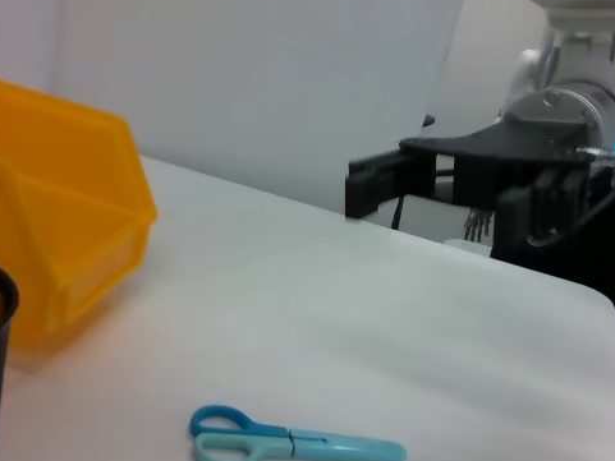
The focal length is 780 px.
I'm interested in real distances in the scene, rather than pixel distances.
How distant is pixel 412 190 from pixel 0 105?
0.319 metres

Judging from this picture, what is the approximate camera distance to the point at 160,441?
41.0 centimetres

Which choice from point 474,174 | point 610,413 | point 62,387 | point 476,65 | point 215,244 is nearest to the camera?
point 474,174

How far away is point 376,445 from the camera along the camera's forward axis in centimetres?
44.5

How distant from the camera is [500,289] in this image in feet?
2.407

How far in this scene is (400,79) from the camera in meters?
0.820

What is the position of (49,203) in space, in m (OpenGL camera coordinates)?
(-0.182, 0.019, -0.544)

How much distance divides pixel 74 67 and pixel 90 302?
1.514ft

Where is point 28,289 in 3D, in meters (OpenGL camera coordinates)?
(-0.153, -0.032, -0.421)

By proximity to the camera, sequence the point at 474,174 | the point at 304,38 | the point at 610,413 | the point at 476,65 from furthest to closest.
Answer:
the point at 476,65 > the point at 304,38 > the point at 610,413 > the point at 474,174

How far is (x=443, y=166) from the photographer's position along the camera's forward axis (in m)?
0.367

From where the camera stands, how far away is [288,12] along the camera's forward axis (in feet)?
2.659

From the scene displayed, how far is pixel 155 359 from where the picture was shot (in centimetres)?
48.1

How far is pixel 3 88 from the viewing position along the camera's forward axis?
21.00 inches

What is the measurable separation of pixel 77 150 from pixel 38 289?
0.470 ft

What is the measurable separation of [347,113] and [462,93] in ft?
5.835

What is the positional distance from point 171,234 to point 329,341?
0.622 feet

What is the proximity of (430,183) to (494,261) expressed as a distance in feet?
1.503

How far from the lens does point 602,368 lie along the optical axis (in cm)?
63.1

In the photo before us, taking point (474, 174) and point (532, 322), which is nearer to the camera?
point (474, 174)

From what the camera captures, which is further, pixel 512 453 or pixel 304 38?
pixel 304 38

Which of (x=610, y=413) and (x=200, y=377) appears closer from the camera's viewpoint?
(x=200, y=377)

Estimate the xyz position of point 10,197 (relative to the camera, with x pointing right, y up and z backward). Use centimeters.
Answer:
(-15.5, 1.7, -40.2)
